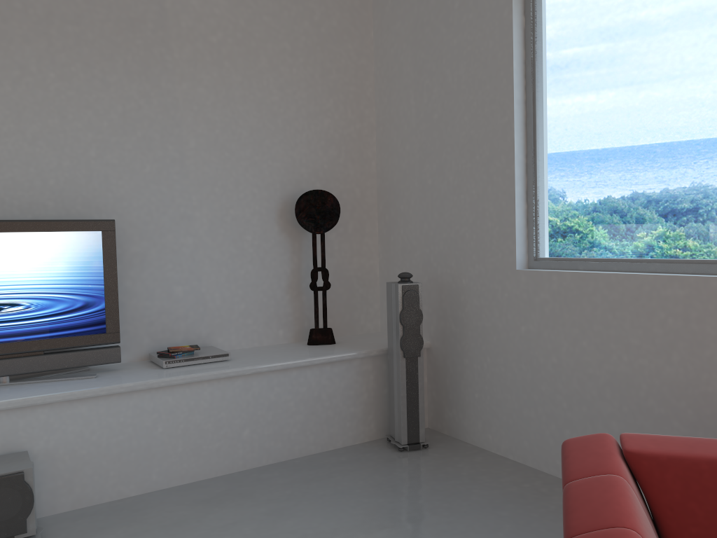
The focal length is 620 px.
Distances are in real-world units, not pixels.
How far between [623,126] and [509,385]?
5.49ft

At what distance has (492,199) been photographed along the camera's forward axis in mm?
3951

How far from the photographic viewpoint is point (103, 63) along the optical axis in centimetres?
392

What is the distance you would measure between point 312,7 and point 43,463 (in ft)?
11.7

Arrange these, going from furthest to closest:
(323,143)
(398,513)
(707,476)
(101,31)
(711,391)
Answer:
(323,143) → (101,31) → (398,513) → (711,391) → (707,476)

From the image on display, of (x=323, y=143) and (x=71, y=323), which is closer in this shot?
(x=71, y=323)

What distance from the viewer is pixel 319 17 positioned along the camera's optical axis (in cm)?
472

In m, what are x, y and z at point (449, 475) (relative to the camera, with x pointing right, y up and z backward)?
(0.54, -1.22, -3.68)

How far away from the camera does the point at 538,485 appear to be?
3.49 m

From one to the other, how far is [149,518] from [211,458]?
580 mm

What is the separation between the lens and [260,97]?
4.48 m

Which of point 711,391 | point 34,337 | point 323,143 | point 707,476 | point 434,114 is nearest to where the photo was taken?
point 707,476

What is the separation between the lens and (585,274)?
133 inches

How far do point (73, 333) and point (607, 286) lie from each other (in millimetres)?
3015

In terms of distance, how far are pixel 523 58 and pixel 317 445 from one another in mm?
2792

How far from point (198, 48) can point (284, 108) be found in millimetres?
724

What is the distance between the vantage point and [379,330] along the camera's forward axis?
509 centimetres

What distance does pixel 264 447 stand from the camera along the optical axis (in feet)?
12.9

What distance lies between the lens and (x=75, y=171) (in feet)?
12.6

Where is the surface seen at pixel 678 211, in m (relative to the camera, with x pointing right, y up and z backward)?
(1.58, 0.28, -3.06)

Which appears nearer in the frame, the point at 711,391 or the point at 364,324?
the point at 711,391

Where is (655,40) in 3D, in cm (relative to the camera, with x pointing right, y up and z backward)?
(149, 115, -312)

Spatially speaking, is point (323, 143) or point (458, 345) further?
point (323, 143)
